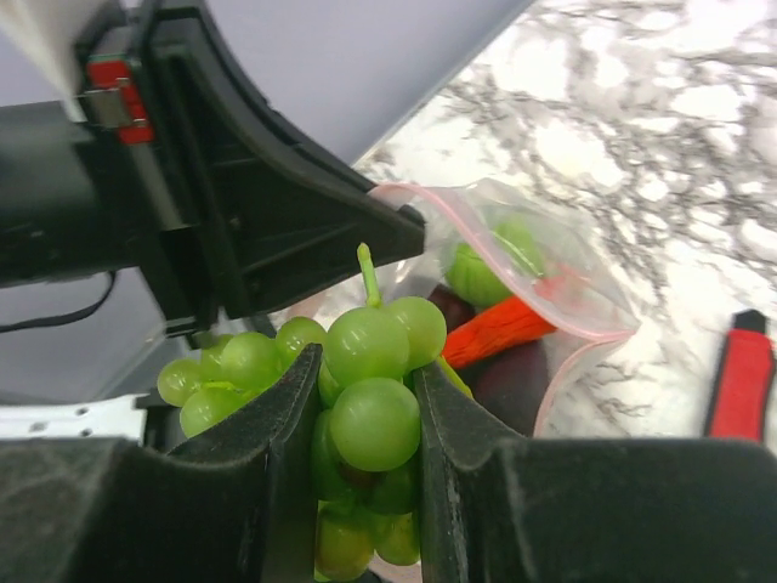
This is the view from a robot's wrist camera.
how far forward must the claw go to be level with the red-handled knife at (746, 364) 8.1 centimeters
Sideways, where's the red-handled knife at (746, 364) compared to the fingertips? 24.0 centimeters right
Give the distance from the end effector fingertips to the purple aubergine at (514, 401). 23.7 centimeters
